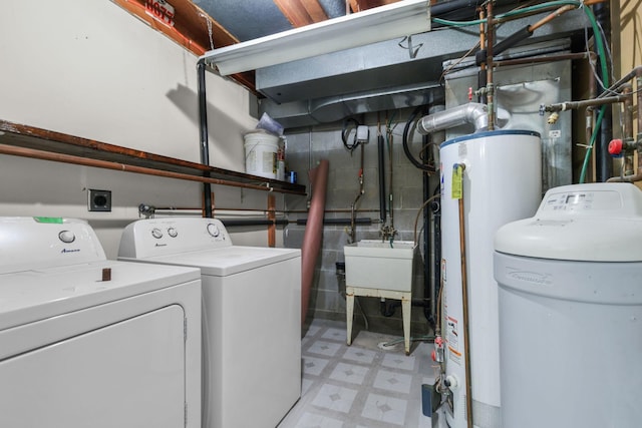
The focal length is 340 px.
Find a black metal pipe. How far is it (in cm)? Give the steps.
Location: (427, 240)
Edges: (425, 135), (433, 326)
Span in the image = sqrt((433 - 425)**2 + (326 - 135)**2) = 191 px
Physical span ~ 152.5 cm
Distance = focal length * physical span / span in the image = 340 * 152.5 / 191 = 271.5 cm
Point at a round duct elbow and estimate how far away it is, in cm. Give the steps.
Location: (455, 118)
Edges: (417, 125), (488, 112)
Span in the image = sqrt((488 - 417)**2 + (125 - 112)**2) = 72 px
Physical span ~ 38.2 cm
Distance = focal length * physical span / span in the image = 340 * 38.2 / 72 = 180.4 cm
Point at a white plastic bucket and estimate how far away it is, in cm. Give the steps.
Location: (261, 153)
Edges: (258, 131), (265, 177)
Span in the image = sqrt((265 - 258)**2 + (177 - 131)**2) = 47 px
Physical span ~ 35.3 cm
Distance = focal length * physical span / span in the image = 340 * 35.3 / 47 = 255.4 cm
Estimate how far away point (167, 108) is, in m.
2.009
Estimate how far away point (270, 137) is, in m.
2.585
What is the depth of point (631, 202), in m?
1.109
